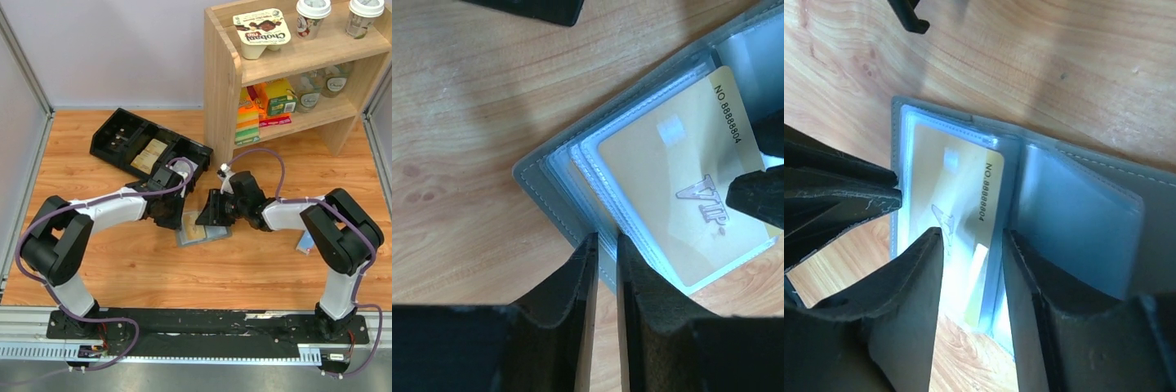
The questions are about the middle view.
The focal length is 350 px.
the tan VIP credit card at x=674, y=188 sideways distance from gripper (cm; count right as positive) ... +2.7
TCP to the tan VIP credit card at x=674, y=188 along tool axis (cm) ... 1.1
